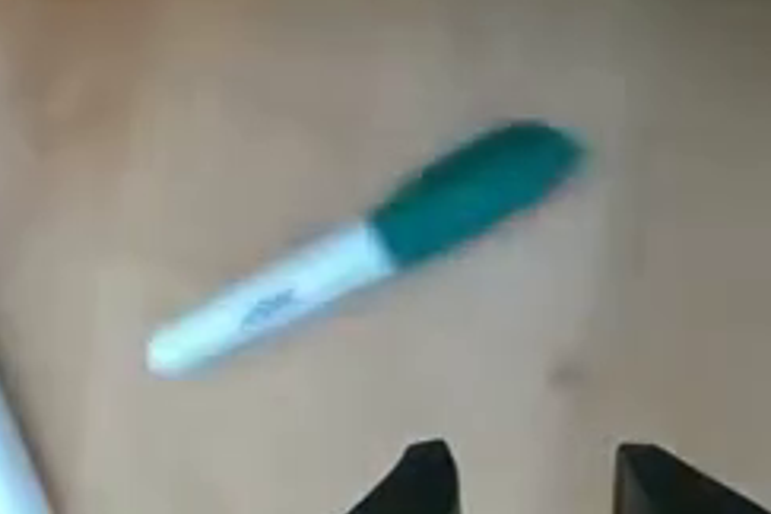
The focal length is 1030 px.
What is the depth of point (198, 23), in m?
0.198
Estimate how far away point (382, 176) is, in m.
0.191
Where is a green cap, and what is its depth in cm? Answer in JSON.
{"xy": [502, 169], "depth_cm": 18.3}
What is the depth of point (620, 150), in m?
0.183
